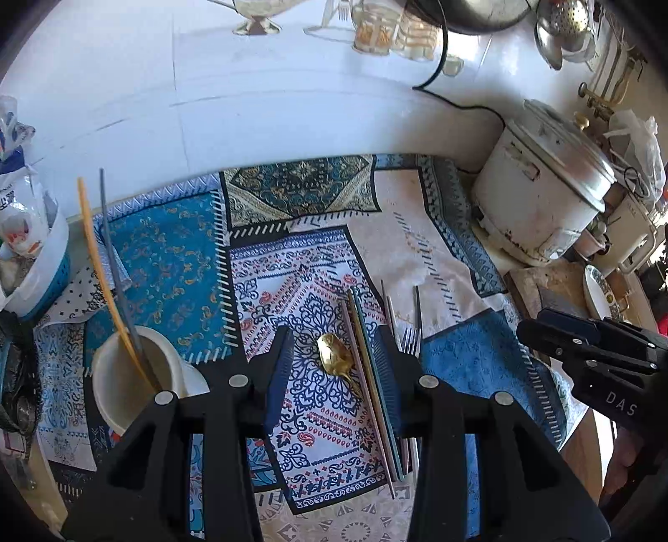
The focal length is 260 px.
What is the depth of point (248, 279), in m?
0.301
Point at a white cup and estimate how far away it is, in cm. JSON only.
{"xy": [172, 373], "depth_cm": 14.2}
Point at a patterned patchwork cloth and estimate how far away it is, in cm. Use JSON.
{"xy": [258, 251], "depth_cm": 32.8}
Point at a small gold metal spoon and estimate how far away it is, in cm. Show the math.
Position in the image: (337, 362)
Edge pixels: (324, 371), (353, 363)
Span in the image = √((353 − 324)² + (371 − 363)²) = 30 px
Actual span ≈ 3.1 cm
Depth = focal length × actual span / span in the image = 260 × 3.1 / 30 = 26.9 cm
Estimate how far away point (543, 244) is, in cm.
33.7
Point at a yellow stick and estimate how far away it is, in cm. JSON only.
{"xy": [133, 356], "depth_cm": 14.9}
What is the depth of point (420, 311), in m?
0.314
